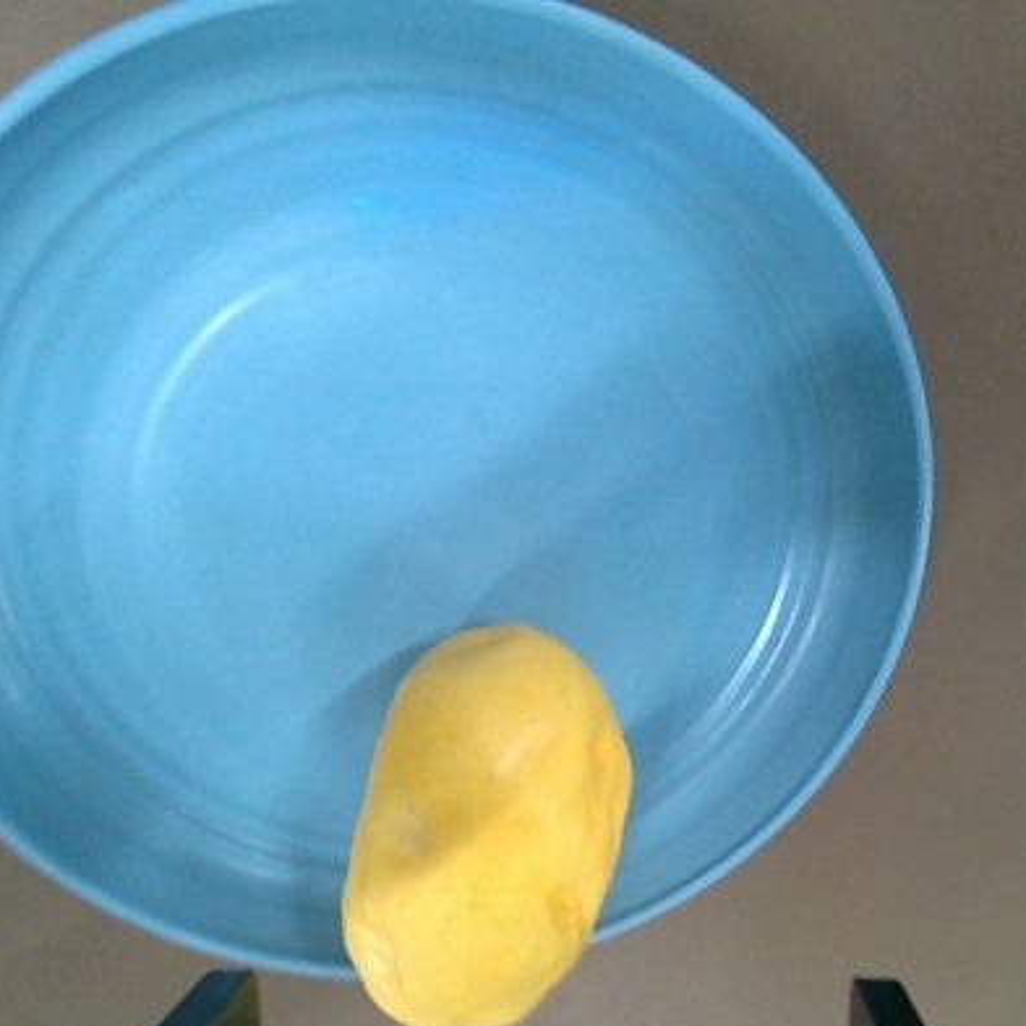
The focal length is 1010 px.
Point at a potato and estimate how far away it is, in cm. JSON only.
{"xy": [499, 776], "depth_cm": 18.3}
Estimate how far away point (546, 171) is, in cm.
17.7
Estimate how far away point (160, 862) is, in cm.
21.8
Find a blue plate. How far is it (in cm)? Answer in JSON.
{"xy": [319, 338], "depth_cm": 18.6}
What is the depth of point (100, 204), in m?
0.16
